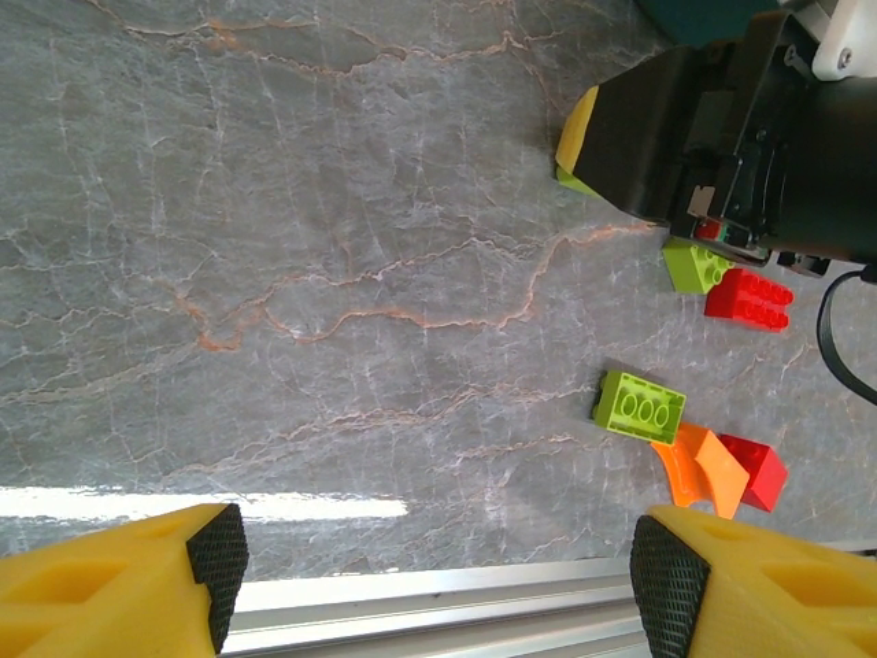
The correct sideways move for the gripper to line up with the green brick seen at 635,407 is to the right.
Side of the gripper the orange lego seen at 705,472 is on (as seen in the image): right
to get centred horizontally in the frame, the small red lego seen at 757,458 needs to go left.
